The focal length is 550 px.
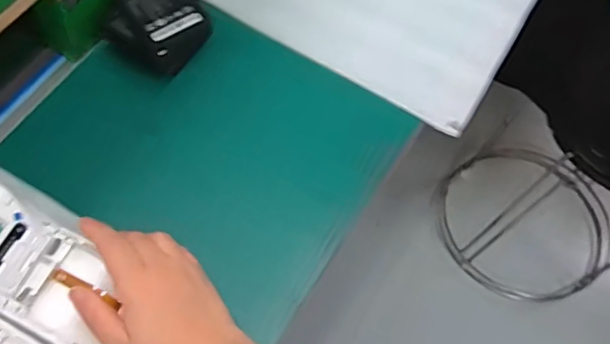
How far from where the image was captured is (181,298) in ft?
1.18

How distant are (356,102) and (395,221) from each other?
0.75m

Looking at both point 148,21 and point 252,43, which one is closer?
point 148,21

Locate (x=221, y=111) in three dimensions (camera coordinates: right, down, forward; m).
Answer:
(-0.086, -0.060, 0.542)

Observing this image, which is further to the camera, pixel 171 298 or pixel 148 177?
pixel 148 177

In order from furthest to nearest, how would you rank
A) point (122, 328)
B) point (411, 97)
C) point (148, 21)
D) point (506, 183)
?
point (506, 183)
point (411, 97)
point (148, 21)
point (122, 328)

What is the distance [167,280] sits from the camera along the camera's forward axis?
0.36 m

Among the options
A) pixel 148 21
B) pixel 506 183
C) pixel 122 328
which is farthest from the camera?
pixel 506 183

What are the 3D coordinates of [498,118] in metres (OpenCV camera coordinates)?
(0.387, -0.107, 1.214)

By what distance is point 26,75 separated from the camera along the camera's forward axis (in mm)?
491

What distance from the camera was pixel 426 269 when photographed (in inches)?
49.66

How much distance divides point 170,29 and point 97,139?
0.13 metres

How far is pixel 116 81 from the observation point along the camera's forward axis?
0.50m

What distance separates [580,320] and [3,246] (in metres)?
1.23

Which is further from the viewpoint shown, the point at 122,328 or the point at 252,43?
the point at 252,43

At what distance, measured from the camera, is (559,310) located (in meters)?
1.29

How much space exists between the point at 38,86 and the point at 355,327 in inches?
31.62

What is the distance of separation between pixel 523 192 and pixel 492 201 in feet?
0.20

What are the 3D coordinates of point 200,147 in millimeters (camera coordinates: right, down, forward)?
(-108, -24, 545)

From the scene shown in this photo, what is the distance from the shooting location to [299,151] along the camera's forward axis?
0.56m

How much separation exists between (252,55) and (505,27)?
0.25 metres

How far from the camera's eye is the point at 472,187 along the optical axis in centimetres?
128.6

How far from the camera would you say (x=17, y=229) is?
0.38 metres
